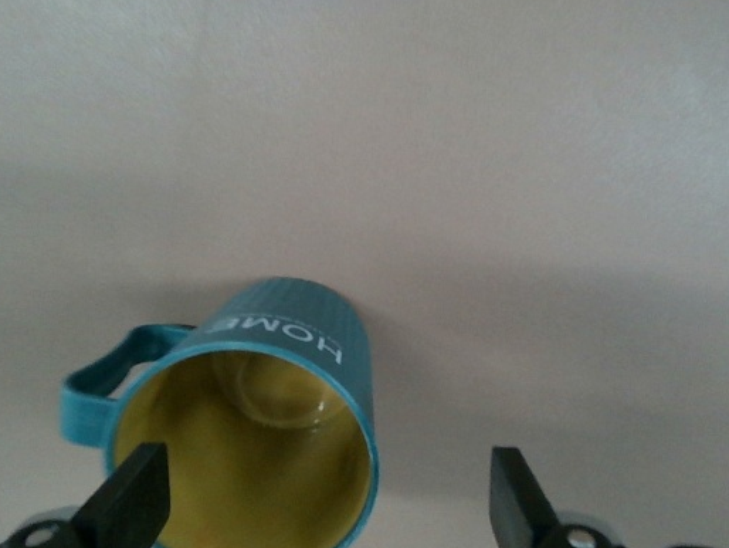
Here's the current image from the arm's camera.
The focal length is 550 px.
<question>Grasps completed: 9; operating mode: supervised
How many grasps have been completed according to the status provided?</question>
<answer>9 grasps</answer>
<question>What's the camera's distance to the cup located at x=253, y=463? Answer in inches. Answer in a sentence.</question>
<answer>The camera is 9.0 inches from the cup located at x=253, y=463.</answer>
<question>How far is the point at x=617, y=125 from where the picture was taken? Answer in inches. Tell me briefly.</question>
<answer>Approximately 9.2 inches.</answer>
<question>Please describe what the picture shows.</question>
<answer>The picture shows a teal mug with a yellow interior and white lettering on a plain pale surface, with two black gripper fingers at the lower edge.</answer>
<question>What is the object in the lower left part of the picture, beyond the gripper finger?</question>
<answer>It is a mug with a handle.</answer>
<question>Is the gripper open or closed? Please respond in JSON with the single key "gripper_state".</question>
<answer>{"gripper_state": "open"}</answer>
